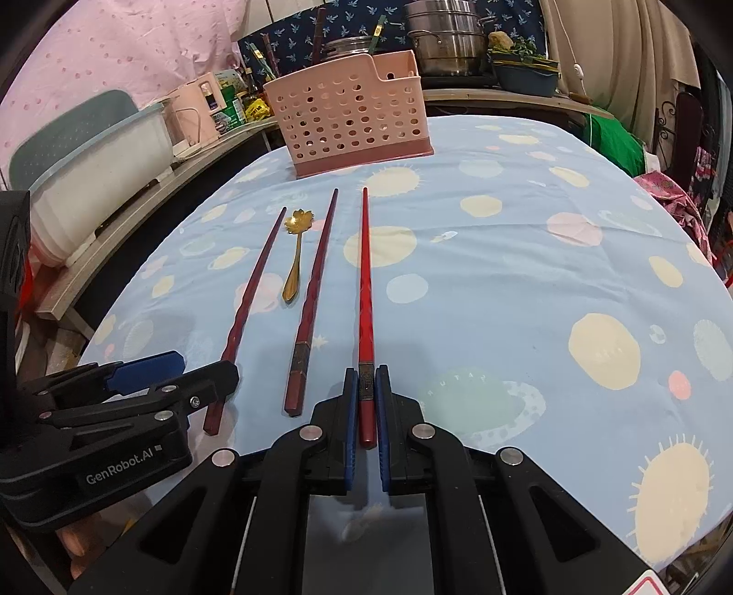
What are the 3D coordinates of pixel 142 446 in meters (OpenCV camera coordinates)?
(-0.076, 0.047, 0.064)

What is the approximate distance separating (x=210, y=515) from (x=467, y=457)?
2.63 inches

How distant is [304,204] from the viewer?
280 millimetres

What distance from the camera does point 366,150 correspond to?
311 millimetres

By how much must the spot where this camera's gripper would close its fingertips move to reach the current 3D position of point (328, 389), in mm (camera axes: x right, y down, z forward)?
(-20, 2, 2)

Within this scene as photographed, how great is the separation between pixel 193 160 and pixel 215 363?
0.61m

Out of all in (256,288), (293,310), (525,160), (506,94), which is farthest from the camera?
(506,94)

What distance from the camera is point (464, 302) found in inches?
5.84

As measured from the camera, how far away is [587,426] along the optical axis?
0.09 meters

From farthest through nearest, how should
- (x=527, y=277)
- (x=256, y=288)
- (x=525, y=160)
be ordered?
(x=525, y=160)
(x=256, y=288)
(x=527, y=277)

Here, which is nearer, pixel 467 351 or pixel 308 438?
pixel 308 438

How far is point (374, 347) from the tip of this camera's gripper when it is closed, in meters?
0.02

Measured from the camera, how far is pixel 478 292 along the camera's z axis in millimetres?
151

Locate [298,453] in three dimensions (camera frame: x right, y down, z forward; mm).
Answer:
(-19, 39, 68)

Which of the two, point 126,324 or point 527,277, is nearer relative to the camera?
point 527,277

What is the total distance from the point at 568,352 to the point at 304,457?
0.12 meters

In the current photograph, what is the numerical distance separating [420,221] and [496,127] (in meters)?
0.35

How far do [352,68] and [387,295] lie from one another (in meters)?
0.27

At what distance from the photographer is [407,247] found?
0.19 meters

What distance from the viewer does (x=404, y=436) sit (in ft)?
0.26

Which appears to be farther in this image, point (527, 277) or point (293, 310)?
point (293, 310)

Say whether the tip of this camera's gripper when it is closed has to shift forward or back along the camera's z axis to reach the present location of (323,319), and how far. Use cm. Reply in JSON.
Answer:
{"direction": "forward", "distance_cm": 3.4}

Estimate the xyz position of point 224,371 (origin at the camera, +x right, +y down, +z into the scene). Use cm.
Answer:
(-7.4, 3.3, 13.0)

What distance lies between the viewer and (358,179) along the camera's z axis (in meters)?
0.29

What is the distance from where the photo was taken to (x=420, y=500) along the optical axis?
0.289ft

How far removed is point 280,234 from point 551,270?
0.22m

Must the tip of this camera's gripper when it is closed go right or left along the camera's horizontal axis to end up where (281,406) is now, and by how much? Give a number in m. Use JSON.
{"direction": "left", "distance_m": 0.044}
